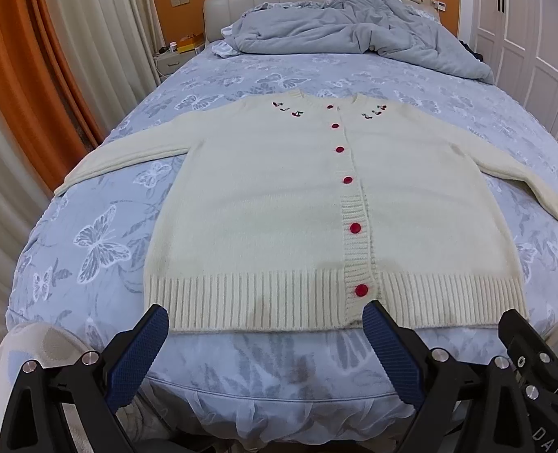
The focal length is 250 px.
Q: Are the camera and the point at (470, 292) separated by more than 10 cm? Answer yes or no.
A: Yes.
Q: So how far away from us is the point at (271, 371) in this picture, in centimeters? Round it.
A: 21 cm.
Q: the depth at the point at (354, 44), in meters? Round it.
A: 0.93 m.
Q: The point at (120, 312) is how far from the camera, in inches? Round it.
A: 10 in.
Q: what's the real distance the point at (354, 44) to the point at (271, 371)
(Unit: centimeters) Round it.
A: 129 cm.
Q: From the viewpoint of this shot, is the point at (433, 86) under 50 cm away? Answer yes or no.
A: No.
